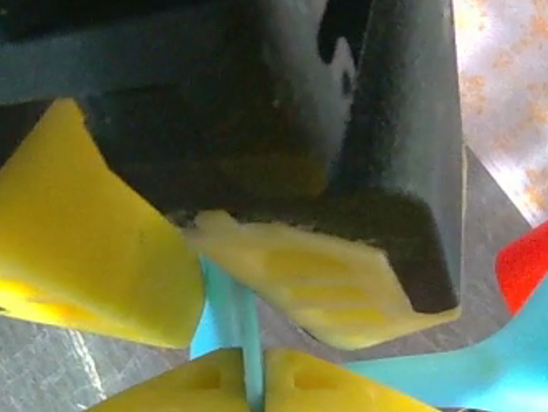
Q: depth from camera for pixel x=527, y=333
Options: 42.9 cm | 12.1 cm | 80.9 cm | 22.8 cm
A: 12.1 cm
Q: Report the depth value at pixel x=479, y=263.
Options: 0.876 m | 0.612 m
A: 0.612 m
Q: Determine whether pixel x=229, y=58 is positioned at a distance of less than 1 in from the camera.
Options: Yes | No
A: No
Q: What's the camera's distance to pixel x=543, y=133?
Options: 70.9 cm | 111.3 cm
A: 70.9 cm
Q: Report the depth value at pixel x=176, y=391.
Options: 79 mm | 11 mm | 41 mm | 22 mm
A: 79 mm
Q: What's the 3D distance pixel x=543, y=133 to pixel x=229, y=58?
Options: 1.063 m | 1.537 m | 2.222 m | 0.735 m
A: 0.735 m
